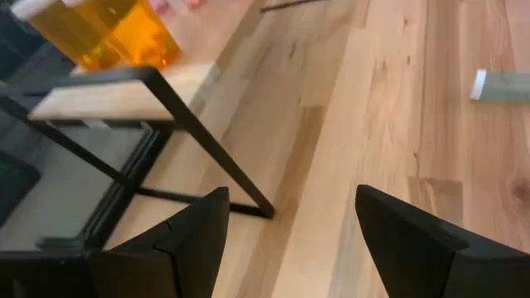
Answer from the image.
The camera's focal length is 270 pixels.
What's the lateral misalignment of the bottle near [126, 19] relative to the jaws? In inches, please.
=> left: 4.1
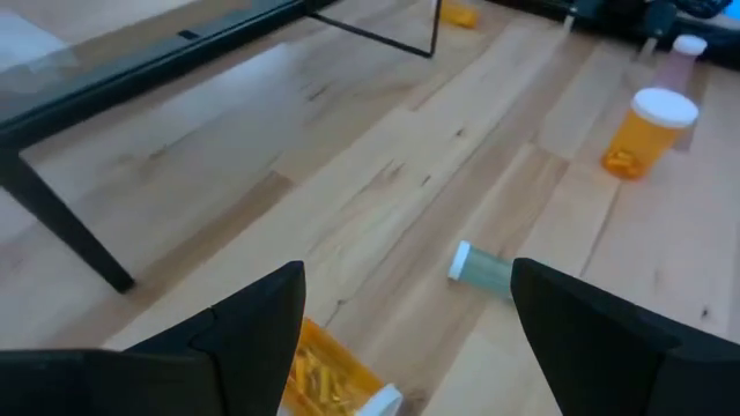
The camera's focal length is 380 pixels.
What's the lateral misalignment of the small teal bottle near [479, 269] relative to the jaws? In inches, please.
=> right: 2.4
